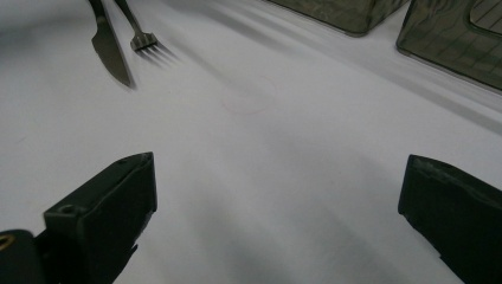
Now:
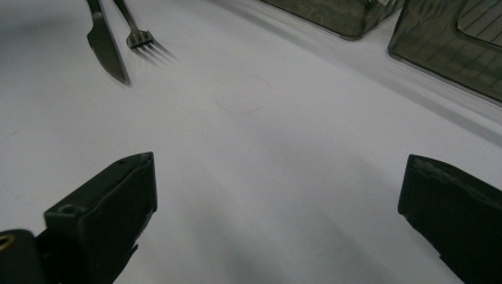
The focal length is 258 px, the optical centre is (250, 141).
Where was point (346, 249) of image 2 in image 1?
[357, 251]
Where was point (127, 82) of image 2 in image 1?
[132, 85]
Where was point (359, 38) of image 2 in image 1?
[364, 34]
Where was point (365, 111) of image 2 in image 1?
[373, 109]
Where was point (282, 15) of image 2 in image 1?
[286, 13]
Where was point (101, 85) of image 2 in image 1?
[106, 89]
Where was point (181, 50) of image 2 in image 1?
[185, 51]
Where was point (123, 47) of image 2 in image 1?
[127, 50]
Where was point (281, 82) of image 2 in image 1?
[286, 81]
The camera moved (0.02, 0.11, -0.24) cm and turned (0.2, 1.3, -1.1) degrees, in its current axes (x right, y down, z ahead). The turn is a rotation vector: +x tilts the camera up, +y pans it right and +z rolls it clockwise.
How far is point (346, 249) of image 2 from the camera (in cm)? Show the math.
Same point in image 1: (357, 251)
Lens distortion: small
Corrected for the turn = (357, 251) rotated by (-0.2, -1.3, 1.1) degrees = (348, 253)
Shift in y = 253 - 249 = 4 px, too small to triangulate
Estimated depth ~ 11.5 cm
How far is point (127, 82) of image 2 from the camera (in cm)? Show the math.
Same point in image 1: (132, 85)
Lens distortion: small
Corrected for the turn = (132, 85) rotated by (-0.2, -1.3, 1.1) degrees = (126, 83)
Shift in x = 126 - 127 = -1 px, too small to triangulate
Estimated depth ~ 20.2 cm
